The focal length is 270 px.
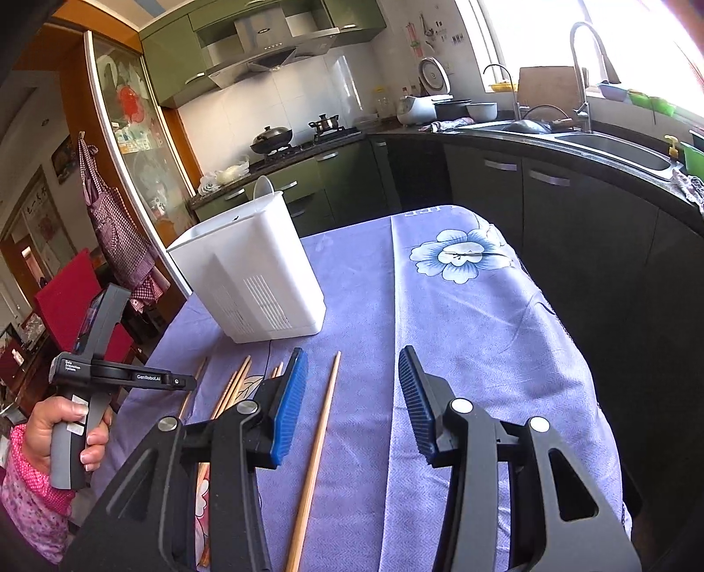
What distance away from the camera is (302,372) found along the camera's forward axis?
11.3 cm

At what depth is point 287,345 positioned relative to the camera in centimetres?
31.0

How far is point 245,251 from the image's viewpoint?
242 mm

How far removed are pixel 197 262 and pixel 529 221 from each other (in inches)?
30.39

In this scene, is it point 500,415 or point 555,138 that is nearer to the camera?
point 500,415

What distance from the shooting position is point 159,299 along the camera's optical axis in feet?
4.125

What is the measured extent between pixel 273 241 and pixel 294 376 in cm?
16.4

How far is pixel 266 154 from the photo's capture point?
5.640ft

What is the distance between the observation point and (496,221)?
0.786 meters

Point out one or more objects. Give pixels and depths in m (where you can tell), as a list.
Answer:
- sink (616, 150)
- single chopstick (321, 431): 0.207 m
- white plastic utensil holder (255, 282): 0.265 m

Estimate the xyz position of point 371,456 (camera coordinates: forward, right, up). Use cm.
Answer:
(18.1, 1.7, -12.7)

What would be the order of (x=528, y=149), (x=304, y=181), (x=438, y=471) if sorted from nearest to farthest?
(x=438, y=471) < (x=528, y=149) < (x=304, y=181)

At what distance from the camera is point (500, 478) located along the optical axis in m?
0.131

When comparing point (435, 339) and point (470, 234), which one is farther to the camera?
point (470, 234)

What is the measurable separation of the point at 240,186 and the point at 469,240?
5.192 feet

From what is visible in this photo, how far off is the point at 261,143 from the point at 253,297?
173.4cm

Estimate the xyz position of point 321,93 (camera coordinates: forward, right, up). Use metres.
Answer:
(1.799, -0.233, 1.623)

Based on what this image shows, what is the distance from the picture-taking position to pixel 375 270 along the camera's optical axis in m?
0.382
